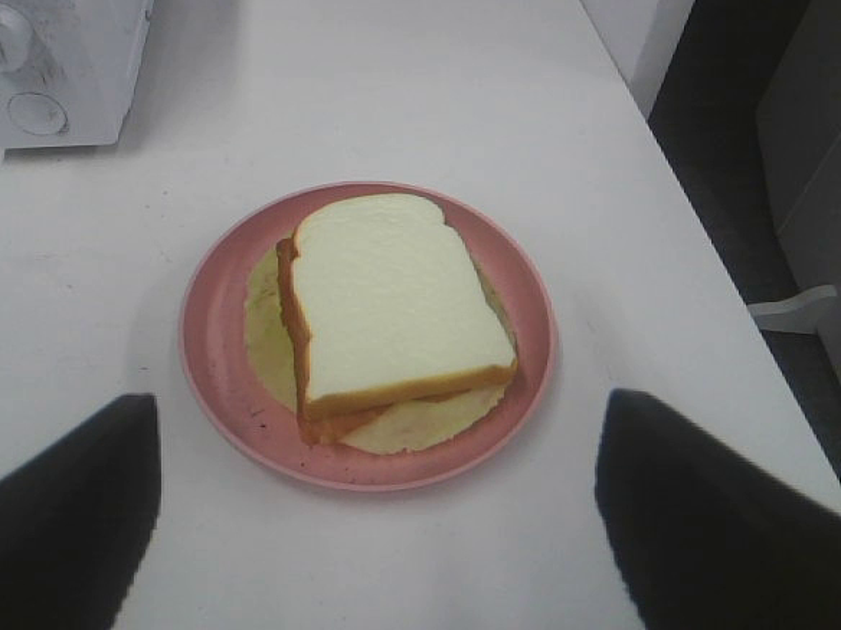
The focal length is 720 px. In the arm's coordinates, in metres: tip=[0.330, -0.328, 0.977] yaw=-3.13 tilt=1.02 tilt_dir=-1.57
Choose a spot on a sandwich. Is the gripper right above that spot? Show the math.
Sandwich: at (389, 301)
Going straight down, the gripper lands: below the image
Error right in the image ≈ 0.014 m
Error up in the image ≈ 0.162 m
Image right, in the arm's axes = (cos(yaw), sin(yaw)) = (cos(-3.13), sin(-3.13)) = (-1.000, -0.012)
Image up, in the arm's axes = (-sin(yaw), cos(yaw)) = (0.012, -1.000)
Move = error right × image right + error up × image up = 0.014 × (-1.000, -0.012) + 0.162 × (0.012, -1.000) = (-0.012, -0.162) m
Target = tip + move = (0.330, -0.328) + (-0.012, -0.162) = (0.318, -0.490) m
Length of the move = √((-0.012)² + (-0.162)²) = 0.162 m
Lined up (within 0.02 m)? 0.162 ≥ 0.02, so no
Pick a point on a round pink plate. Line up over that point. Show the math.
Round pink plate: at (213, 358)
Going straight down, the gripper lands: below the image
Error right in the image ≈ -0.081 m
Error up in the image ≈ 0.149 m
Image right, in the arm's axes = (cos(yaw), sin(yaw)) = (cos(-3.13), sin(-3.13)) = (-1.000, -0.012)
Image up, in the arm's axes = (-sin(yaw), cos(yaw)) = (0.012, -1.000)
Move = error right × image right + error up × image up = -0.081 × (-1.000, -0.012) + 0.149 × (0.012, -1.000) = (0.083, -0.148) m
Target = tip + move = (0.330, -0.328) + (0.083, -0.148) = (0.413, -0.476) m
Length of the move = √(0.083² + (-0.148)²) = 0.170 m
Lined up to begin with (within 0.02 m)? 0.170 ≥ 0.02, so no
